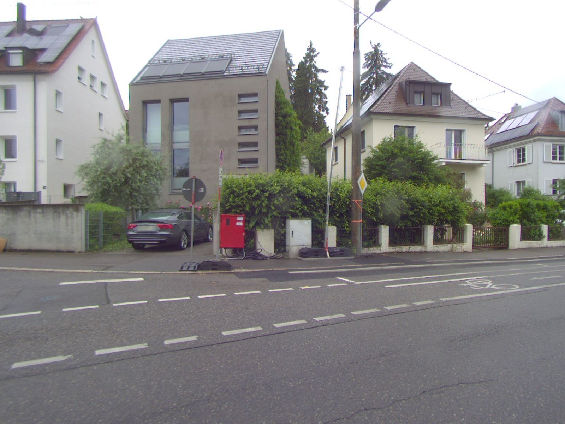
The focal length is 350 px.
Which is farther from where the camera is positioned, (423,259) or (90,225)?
(90,225)

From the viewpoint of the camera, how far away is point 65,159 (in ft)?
77.2

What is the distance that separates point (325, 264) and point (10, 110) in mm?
23165

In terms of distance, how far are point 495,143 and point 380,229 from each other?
28.7 metres

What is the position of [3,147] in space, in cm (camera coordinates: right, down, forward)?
(-1767, -390, 2217)

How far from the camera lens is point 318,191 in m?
12.0

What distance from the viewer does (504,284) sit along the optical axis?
7551mm

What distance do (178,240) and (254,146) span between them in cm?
778

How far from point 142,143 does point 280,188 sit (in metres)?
7.87

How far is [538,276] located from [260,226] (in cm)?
753

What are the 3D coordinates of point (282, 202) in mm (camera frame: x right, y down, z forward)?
(-8, -310, 11458)

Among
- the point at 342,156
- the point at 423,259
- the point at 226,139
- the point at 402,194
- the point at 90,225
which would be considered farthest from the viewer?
the point at 342,156

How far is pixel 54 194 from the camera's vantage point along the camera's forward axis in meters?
22.6

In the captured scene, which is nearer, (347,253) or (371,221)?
(347,253)

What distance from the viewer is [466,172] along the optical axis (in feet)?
81.0

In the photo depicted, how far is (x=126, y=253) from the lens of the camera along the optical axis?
10680 millimetres

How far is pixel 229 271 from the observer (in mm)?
8404

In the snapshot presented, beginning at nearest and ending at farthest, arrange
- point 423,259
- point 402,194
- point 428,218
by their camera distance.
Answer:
point 423,259 → point 402,194 → point 428,218

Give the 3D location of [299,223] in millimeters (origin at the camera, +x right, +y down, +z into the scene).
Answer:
(542, 362, 11204)

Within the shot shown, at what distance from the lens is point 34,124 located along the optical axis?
21682 mm

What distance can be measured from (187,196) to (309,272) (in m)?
3.54

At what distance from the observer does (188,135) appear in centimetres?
1878

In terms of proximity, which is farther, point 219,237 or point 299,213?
point 299,213
